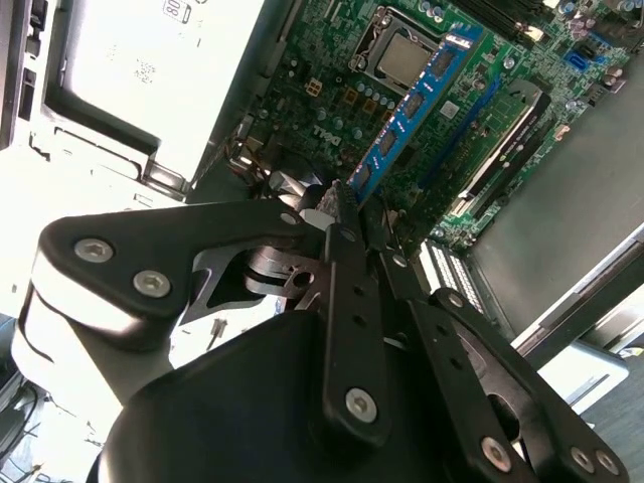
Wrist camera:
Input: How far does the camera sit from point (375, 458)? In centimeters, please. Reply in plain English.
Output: Point (375, 458) is at a depth of 6.6 cm.
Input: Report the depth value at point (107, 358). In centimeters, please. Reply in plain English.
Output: Along the camera's viewing axis, point (107, 358) is 7.0 cm out.
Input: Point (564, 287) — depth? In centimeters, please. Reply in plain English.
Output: Measured from the camera, point (564, 287) is 28.0 cm away.
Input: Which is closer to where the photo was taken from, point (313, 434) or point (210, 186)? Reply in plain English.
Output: Comparing point (313, 434) and point (210, 186), the smaller distance from the camera belongs to point (313, 434).
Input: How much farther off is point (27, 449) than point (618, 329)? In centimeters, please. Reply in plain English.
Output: Point (27, 449) is more remote from the camera than point (618, 329) by 155.8 cm.
